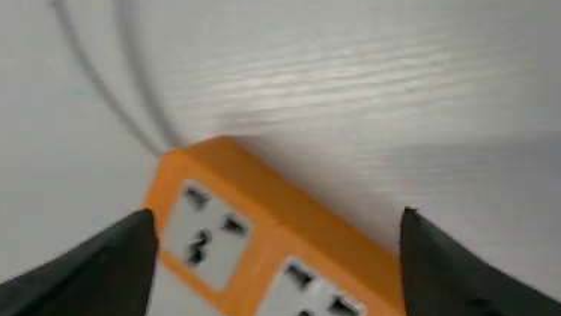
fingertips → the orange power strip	0.063 meters
